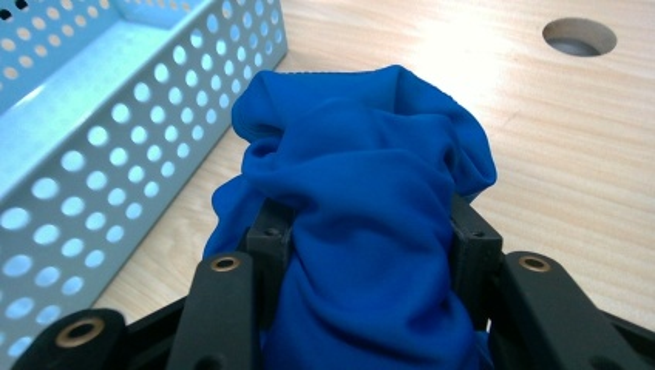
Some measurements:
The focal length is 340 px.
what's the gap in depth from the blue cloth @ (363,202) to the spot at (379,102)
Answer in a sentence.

Depth-wise, the spot at (379,102) exceeds the blue cloth @ (363,202) by 21 mm.

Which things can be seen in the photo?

A blue cloth, black gripper fingers, a perforated light blue-grey basket, and a light wooden surface with a round hole.

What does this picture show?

A black gripper holds a bunched-up blue cloth above a light wooden surface, beside a perforated basket.

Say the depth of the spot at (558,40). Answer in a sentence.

The camera's distance to the spot at (558,40) comes out to 272 mm.

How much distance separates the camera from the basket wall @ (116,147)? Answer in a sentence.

From the lens, the basket wall @ (116,147) is about 160 mm away.

